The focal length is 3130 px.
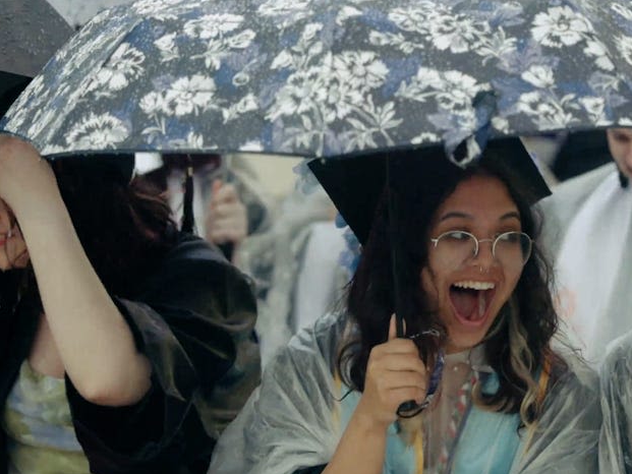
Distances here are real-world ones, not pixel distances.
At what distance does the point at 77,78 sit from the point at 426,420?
4.40ft

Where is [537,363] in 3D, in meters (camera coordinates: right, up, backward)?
(0.44, -0.25, -6.15)

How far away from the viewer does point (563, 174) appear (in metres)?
11.1

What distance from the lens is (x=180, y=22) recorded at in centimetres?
498

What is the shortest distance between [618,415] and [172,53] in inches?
64.3

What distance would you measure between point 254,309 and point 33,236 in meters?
0.98

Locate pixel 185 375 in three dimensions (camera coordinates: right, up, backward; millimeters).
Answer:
(-261, -278, -6286)

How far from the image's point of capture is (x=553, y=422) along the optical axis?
608 cm

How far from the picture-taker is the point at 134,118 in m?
4.73

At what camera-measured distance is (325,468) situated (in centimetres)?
591

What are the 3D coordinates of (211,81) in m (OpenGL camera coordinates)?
(-0.16, 0.23, -4.73)

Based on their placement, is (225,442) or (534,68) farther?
(225,442)

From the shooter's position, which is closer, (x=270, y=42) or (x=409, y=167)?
(x=270, y=42)

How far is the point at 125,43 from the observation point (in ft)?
16.4

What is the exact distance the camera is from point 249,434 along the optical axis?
6294 millimetres

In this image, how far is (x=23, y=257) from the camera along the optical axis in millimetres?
6450

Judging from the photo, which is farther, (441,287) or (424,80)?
(441,287)

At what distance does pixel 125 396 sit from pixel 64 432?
19.4 inches

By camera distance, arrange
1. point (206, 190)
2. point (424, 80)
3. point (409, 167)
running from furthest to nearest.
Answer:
point (206, 190) → point (409, 167) → point (424, 80)

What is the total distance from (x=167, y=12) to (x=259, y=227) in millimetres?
7066

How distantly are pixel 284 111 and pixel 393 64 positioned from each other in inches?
7.1

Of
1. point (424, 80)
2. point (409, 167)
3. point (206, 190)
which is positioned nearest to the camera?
point (424, 80)

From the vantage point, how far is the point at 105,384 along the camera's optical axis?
5943 millimetres
